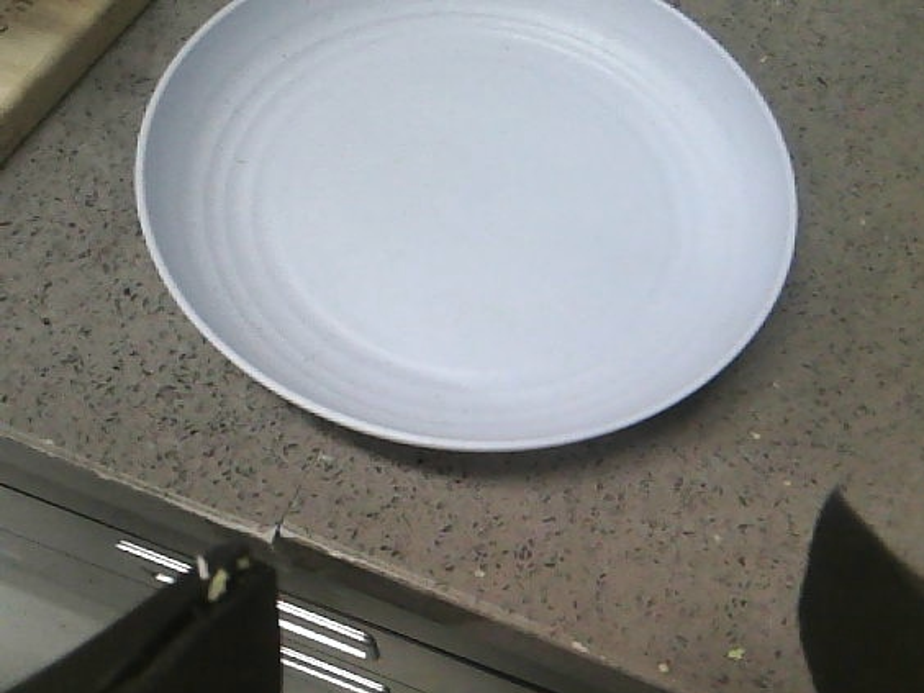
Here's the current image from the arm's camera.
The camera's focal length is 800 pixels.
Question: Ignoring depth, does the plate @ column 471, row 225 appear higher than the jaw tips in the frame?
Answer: yes

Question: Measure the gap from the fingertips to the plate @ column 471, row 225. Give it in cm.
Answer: 20.6

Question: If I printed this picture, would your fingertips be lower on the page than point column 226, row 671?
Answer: no

